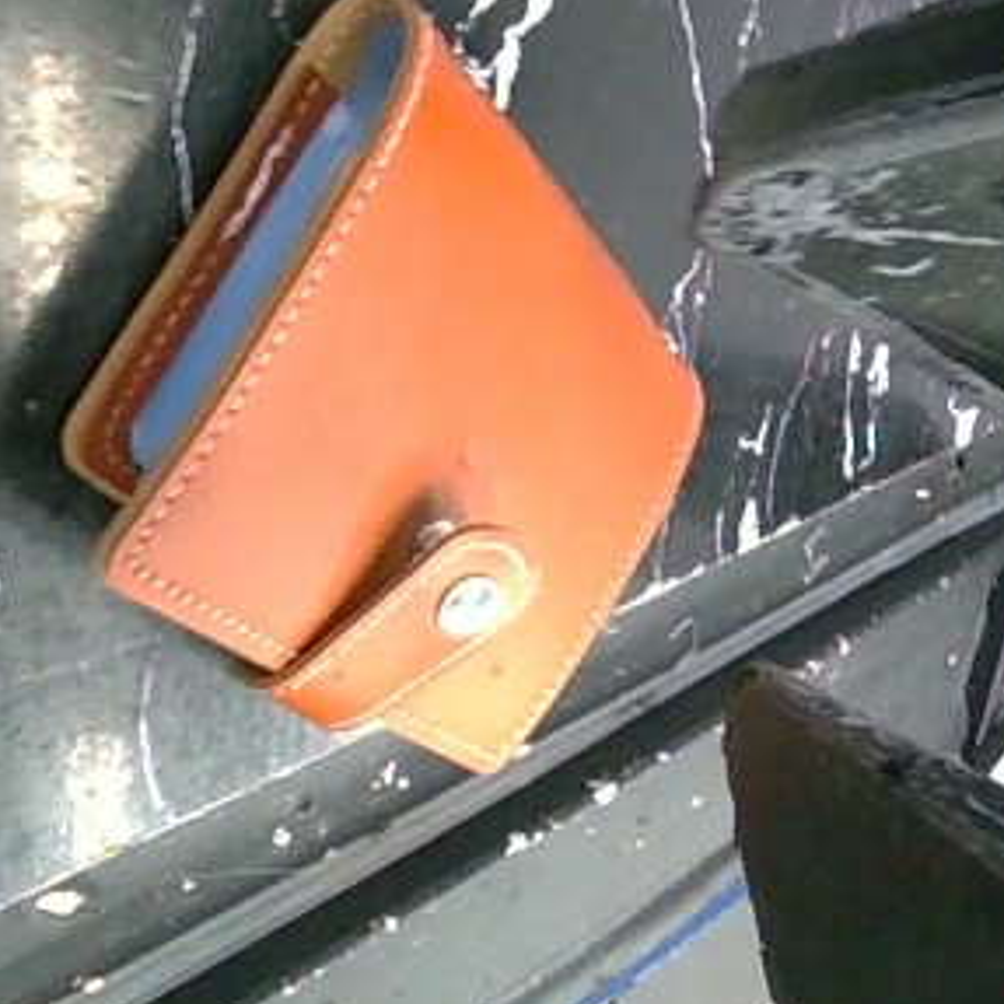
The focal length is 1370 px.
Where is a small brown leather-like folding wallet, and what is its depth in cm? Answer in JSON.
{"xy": [386, 432], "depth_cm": 17.8}
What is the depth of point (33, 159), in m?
0.15
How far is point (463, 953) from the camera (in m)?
0.27
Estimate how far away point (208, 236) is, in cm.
16.5
